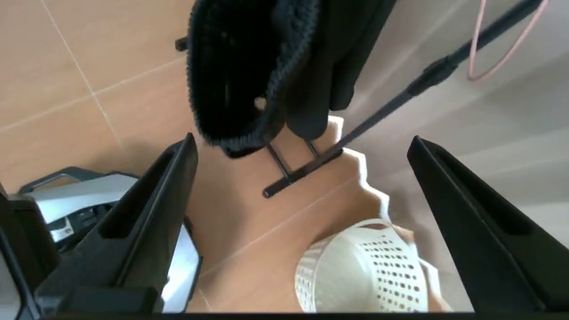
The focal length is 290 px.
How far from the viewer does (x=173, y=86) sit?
123.5cm

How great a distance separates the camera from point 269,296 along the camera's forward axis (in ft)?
3.648

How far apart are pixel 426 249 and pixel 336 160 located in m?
0.522

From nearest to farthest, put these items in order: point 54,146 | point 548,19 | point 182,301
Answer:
point 548,19, point 182,301, point 54,146

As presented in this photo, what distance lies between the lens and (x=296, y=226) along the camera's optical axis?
1.199 m

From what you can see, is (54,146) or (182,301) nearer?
(182,301)

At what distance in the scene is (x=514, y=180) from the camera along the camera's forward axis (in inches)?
27.85

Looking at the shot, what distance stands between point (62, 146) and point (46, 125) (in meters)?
0.100

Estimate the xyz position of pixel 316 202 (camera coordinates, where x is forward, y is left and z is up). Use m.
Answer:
(1.243, -0.142, -0.180)

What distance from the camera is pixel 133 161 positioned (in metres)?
1.123

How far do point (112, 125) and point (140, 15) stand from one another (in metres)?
0.527

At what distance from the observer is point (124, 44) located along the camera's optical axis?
1.228m

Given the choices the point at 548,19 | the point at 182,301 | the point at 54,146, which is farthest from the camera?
the point at 54,146

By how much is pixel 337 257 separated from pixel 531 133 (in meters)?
0.798

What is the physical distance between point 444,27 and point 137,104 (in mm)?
1100

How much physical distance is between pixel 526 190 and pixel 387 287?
1.974 feet

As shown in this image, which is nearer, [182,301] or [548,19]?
[548,19]

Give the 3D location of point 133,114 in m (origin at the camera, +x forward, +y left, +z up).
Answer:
(1.168, 0.605, 0.185)

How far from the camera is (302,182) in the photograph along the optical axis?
125.1 cm

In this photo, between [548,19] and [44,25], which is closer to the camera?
[548,19]

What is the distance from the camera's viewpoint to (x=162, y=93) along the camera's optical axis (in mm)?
1216

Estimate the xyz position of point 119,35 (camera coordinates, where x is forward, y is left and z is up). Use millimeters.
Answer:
(1232, 703, 535)

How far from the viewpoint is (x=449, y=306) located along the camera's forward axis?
122.8 cm
